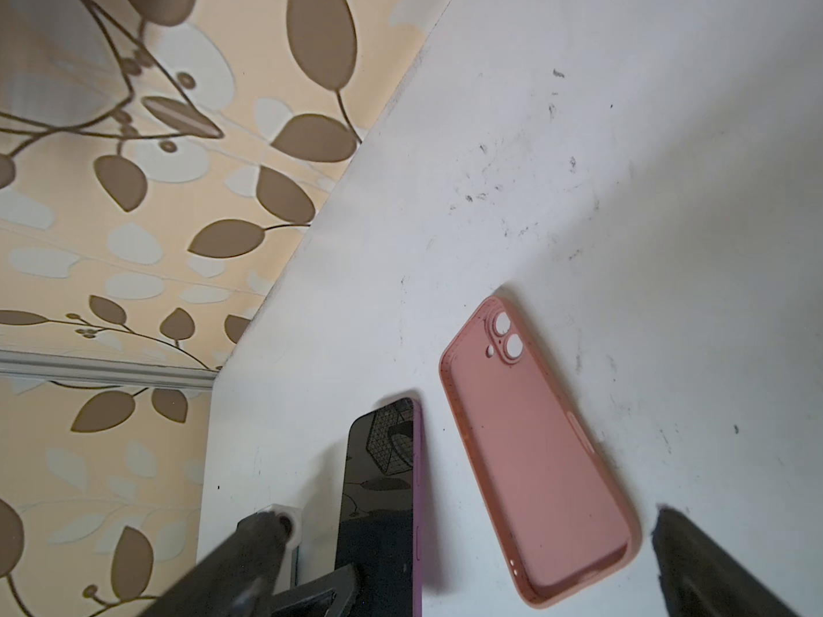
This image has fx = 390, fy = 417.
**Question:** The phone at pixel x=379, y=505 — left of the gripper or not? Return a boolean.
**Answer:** True

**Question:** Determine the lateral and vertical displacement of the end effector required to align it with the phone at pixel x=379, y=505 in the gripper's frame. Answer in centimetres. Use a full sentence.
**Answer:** The in-plane displacement from the gripper axis to the phone at pixel x=379, y=505 amounts to 6.1 centimetres left and 15.1 centimetres down.

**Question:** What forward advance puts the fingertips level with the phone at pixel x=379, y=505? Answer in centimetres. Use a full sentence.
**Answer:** The gripper's remaining advance to be level with the phone at pixel x=379, y=505 is 13.0 centimetres.

